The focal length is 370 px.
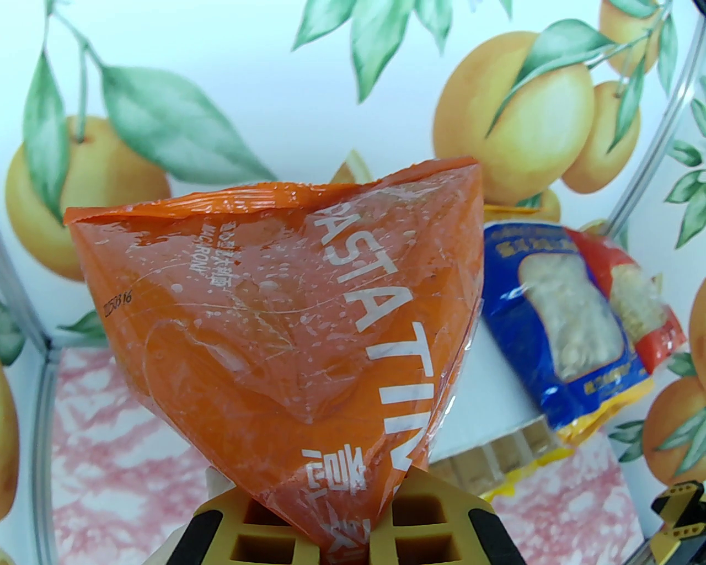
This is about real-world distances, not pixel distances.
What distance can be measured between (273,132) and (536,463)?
615 mm

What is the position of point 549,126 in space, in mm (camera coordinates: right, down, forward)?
(322, -246, 470)

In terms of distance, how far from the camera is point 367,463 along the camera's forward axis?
59 mm

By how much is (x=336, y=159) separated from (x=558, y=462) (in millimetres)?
690

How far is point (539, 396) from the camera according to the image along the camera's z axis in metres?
0.244

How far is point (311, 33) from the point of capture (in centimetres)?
32.5

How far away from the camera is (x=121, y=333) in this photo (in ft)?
0.242

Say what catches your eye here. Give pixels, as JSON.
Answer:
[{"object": "crinkled orange bag", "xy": [276, 309]}]

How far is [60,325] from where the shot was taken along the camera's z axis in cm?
53.3

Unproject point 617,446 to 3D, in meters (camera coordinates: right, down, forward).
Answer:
(0.676, 0.398, 0.642)

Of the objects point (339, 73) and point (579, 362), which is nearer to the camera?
point (579, 362)

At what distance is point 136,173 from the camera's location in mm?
390

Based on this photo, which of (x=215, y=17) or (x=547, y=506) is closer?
(x=215, y=17)

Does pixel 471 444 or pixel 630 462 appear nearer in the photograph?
pixel 471 444

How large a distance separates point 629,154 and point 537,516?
0.723 meters

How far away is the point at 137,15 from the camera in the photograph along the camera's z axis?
0.819 ft

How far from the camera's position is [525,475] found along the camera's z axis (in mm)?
468

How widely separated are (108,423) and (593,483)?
3.038 feet
